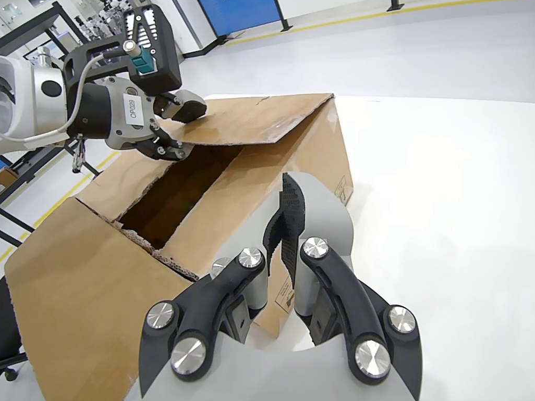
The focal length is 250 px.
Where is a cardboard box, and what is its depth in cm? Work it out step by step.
Pixel: (116, 250)
Edges: (34, 368), (314, 94)
Size in pixels = √((314 - 34)² + (368 - 94)²) = 392 px
True size ≈ 34.8 cm
Depth = focal length · true size / size in pixels = 250 · 34.8 / 392 = 22.2 cm
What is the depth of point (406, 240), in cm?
30.8
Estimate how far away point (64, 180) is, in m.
2.578
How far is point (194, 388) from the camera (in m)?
0.054
